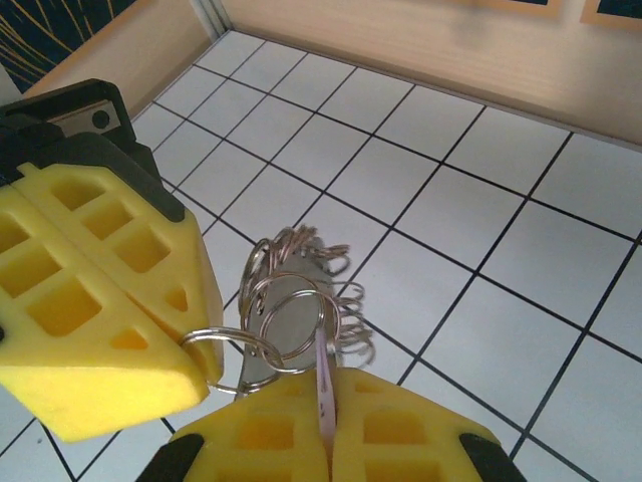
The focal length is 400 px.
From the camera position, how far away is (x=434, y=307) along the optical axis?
0.38m

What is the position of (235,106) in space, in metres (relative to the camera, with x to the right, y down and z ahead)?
(-0.132, -0.214, 0.612)

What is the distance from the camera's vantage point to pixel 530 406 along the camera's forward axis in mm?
316

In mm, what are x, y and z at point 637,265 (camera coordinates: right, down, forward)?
(278, 18, 344)

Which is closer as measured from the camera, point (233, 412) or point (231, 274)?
point (233, 412)

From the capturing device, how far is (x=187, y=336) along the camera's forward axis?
0.260 ft

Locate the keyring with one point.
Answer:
[217,334]

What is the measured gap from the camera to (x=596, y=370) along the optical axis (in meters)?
0.32

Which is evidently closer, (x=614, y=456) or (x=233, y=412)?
(x=233, y=412)

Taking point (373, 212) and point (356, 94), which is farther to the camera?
point (356, 94)

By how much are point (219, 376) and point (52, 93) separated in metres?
0.10

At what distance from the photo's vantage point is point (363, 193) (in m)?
0.46

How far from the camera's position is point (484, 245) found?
39.3 cm

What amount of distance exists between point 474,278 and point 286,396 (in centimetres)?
34.0

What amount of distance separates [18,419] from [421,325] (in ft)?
1.51

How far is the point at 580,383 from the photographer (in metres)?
0.31

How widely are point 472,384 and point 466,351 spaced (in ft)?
0.09

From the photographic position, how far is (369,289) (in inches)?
15.91
